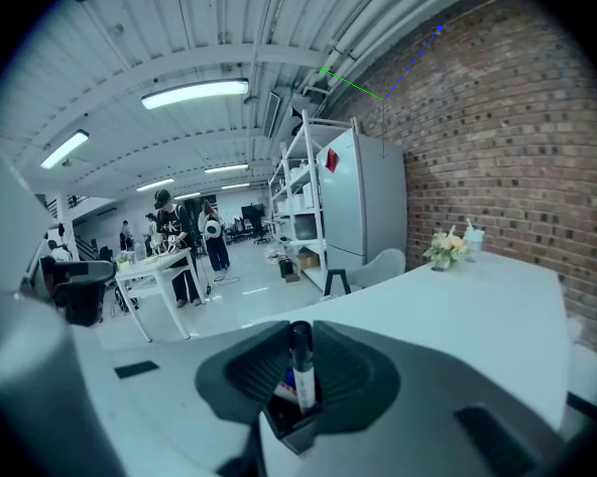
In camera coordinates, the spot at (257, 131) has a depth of 2.86 m.
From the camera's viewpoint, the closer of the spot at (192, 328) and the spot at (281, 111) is the spot at (192, 328).
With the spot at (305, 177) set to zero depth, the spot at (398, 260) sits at -1.17 m.
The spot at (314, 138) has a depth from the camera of 1.58 m.
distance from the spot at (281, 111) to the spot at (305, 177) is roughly 1.35 m
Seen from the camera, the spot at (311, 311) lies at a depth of 0.42 m.
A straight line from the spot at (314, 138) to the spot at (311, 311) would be 1.80 m long.
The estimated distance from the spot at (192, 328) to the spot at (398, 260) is 2.00 m.
